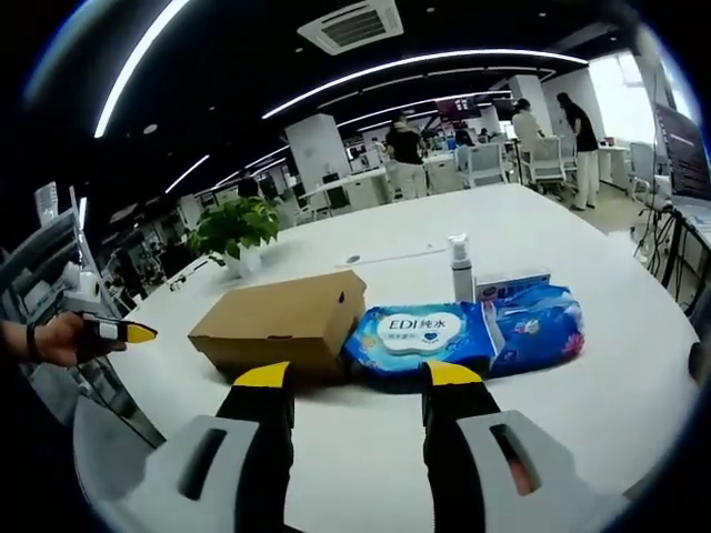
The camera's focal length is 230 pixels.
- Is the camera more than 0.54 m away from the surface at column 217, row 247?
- Yes
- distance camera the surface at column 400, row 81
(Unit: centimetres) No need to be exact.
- Somewhere near 370 cm.
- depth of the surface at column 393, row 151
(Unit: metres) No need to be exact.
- Estimated at 2.46 m.
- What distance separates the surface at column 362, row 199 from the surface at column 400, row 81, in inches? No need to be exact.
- Roughly 118 in.
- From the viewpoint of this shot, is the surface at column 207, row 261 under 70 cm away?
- No
